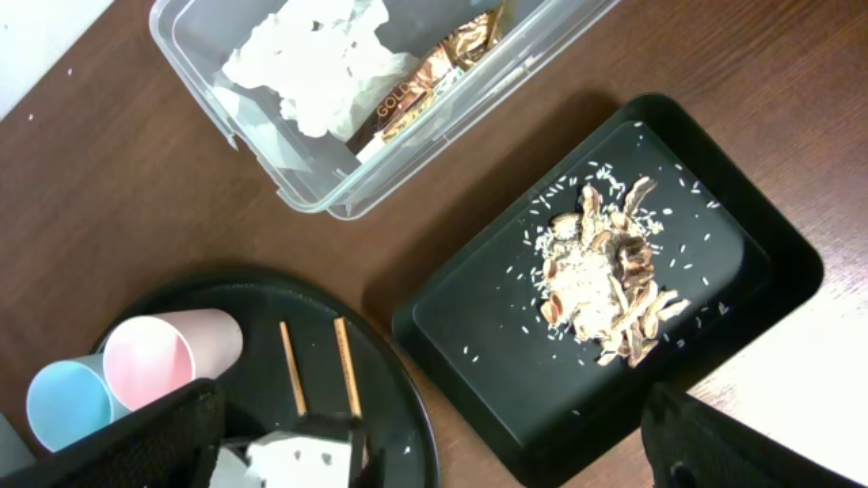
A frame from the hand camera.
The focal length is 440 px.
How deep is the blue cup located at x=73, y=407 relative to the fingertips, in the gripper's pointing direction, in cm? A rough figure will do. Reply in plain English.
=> The remaining forward travel before the fingers are even with the blue cup located at x=73, y=407 is 18 cm.
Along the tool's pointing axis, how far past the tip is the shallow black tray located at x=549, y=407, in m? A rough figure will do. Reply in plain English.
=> Along the gripper's pointing direction, the shallow black tray located at x=549, y=407 lies ahead of the fingertips by 0.21 m.
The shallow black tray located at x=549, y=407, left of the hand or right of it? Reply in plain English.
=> The lateral correction needed for the shallow black tray located at x=549, y=407 is to the right.
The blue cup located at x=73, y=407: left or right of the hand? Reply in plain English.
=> Relative to the end effector, the blue cup located at x=73, y=407 falls on the left.
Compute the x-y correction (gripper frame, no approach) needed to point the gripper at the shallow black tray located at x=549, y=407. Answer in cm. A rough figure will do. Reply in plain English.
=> In gripper coordinates, pointing the fingers straight at the shallow black tray located at x=549, y=407 calls for a shift of 10 cm to the right and 21 cm down.
